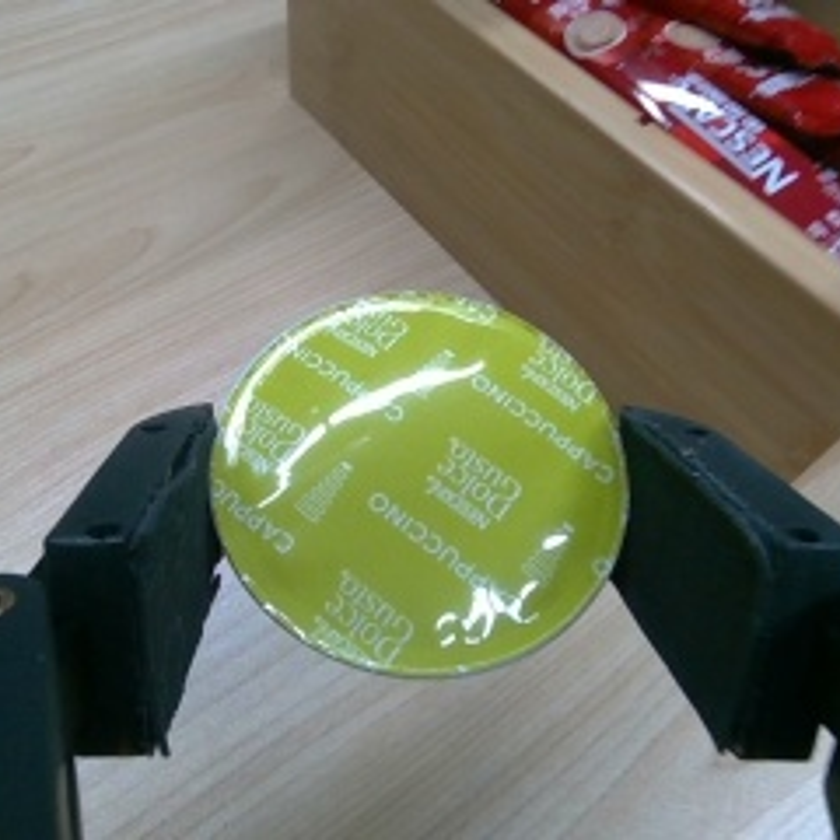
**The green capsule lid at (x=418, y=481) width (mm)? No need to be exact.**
About 47 millimetres, judging by the image.

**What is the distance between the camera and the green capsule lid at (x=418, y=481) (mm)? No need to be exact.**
Depth: 83 millimetres.

